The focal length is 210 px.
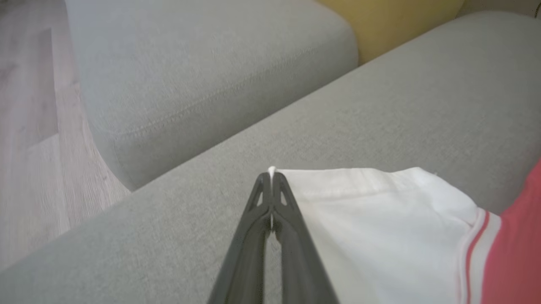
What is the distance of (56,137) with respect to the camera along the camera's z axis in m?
0.778

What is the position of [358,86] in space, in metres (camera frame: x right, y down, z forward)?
(0.119, -0.100, 0.277)

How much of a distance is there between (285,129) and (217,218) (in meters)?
0.125

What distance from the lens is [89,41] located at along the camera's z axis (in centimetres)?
43.0

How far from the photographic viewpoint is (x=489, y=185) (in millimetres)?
174

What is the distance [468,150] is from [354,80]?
0.524ft

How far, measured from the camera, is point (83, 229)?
197 millimetres

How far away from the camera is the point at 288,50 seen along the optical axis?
1.251 ft

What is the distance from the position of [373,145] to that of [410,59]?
19.9 centimetres

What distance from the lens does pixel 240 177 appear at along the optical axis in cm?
20.7

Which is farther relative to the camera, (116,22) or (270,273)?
(116,22)

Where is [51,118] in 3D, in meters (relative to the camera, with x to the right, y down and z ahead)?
(-0.938, -0.184, 0.844)

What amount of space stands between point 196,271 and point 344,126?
0.657ft

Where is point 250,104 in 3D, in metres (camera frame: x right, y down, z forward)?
(-0.036, -0.100, 0.368)

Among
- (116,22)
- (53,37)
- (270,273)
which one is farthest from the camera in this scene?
(53,37)

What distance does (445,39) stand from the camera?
337mm

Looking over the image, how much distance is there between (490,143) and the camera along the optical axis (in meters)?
0.197

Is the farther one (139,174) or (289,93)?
(289,93)

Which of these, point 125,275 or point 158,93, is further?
point 158,93

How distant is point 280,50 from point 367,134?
0.252m

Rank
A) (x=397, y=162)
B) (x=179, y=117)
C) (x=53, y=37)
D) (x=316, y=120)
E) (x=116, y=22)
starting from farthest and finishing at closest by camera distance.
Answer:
(x=53, y=37), (x=116, y=22), (x=179, y=117), (x=316, y=120), (x=397, y=162)

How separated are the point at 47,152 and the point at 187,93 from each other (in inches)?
32.01

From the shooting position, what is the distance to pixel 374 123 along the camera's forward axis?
0.227 m
